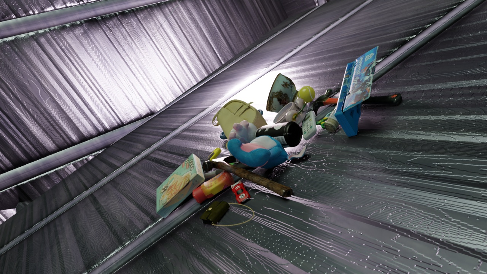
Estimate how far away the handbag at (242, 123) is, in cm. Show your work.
Edge pixels: (211, 123), (267, 123)
Actual size across the line of sight ≈ 21.4 cm
Apparent size = 267 - 211 = 56 px
Focal length ≈ 350 px
Depth = focal length × actual size / apparent size = 350 × 21.4 / 56 = 133.7 cm
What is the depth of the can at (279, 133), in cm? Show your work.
Edge pixels: (255, 136), (302, 133)
Actual size across the line of sight ≈ 15.1 cm
Apparent size = √((302 - 255)² + (136 - 133)²) = 47 px
Depth = focal length × actual size / apparent size = 350 × 15.1 / 47 = 112.4 cm
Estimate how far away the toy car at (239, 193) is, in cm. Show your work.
Edge pixels: (235, 183), (245, 201)
Actual size across the line of sight ≈ 6.0 cm
Apparent size = √((245 - 235)² + (201 - 183)²) = 21 px
Depth = focal length × actual size / apparent size = 350 × 6.0 / 21 = 100.0 cm
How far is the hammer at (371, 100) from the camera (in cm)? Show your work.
Edge pixels: (312, 103), (401, 94)
Actual size across the line of sight ≈ 28.4 cm
Apparent size = √((401 - 312)² + (103 - 94)²) = 89 px
Depth = focal length × actual size / apparent size = 350 × 28.4 / 89 = 111.7 cm
